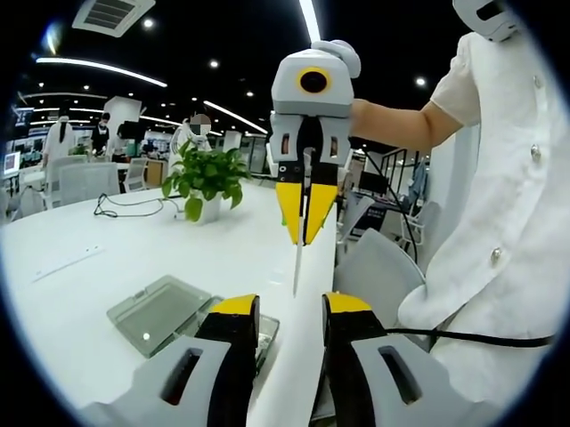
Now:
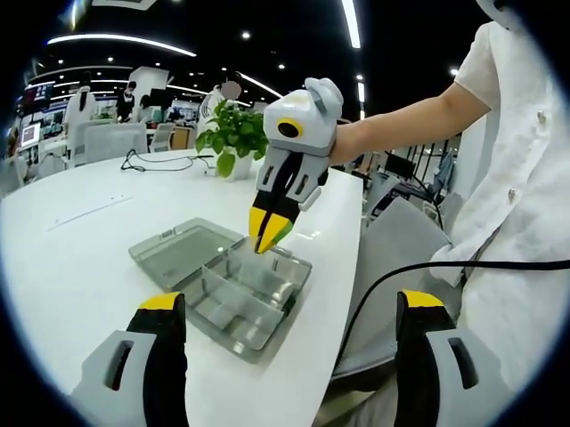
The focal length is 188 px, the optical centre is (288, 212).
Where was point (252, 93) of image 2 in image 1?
[223, 122]
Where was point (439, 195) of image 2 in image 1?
[415, 205]
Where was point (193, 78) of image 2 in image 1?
[165, 109]
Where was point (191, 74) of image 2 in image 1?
[162, 104]
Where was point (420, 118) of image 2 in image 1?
moved
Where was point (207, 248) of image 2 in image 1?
[178, 308]
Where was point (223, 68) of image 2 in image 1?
[194, 98]
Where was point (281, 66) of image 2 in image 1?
[250, 93]
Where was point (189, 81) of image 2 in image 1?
[161, 112]
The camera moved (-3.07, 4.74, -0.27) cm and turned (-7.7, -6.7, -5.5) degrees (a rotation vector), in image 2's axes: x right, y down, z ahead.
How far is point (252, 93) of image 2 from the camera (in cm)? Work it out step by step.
Same point in image 1: (223, 122)
Lens distortion: too large to triangulate
Estimated depth ≈ 485.1 cm
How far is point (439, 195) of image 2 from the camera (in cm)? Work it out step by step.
Same point in image 1: (415, 205)
Lens distortion: too large to triangulate
Estimated depth ≈ 208.5 cm
